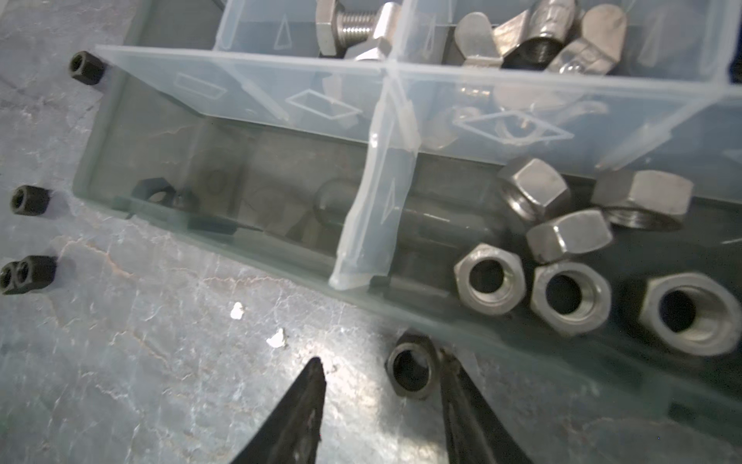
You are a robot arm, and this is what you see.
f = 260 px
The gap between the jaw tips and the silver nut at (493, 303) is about 4.9 cm.
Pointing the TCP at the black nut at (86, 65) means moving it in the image up.
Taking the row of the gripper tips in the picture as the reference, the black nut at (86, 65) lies above it.
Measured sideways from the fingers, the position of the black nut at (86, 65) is 23.7 cm left.
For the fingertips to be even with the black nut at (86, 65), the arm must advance 18.5 cm.
